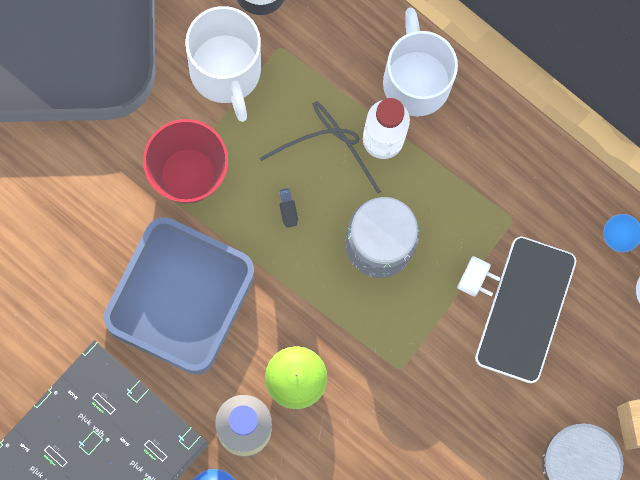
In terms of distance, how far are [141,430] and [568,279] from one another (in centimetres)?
50.2

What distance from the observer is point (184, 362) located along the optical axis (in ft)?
6.784

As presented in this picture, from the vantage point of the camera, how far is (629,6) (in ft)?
8.637

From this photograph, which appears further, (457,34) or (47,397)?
(457,34)

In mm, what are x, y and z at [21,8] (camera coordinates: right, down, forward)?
(-339, -263, 2170)

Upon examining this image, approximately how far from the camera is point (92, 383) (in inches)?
80.33

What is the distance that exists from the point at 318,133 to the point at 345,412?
316 mm

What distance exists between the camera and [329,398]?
2105 millimetres

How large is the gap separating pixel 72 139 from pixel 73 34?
12.2cm

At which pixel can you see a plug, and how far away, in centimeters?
[475,277], 210.9 centimeters

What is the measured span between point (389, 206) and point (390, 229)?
0.082 feet

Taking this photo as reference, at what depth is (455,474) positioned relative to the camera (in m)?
2.095

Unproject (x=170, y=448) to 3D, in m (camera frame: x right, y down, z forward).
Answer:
(-0.159, 0.222, 2.031)

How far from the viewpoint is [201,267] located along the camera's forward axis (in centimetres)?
212.4

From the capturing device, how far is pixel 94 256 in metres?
2.126

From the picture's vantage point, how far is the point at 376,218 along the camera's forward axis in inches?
80.52

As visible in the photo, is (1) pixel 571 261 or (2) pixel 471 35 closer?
(1) pixel 571 261

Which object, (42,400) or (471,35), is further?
(471,35)
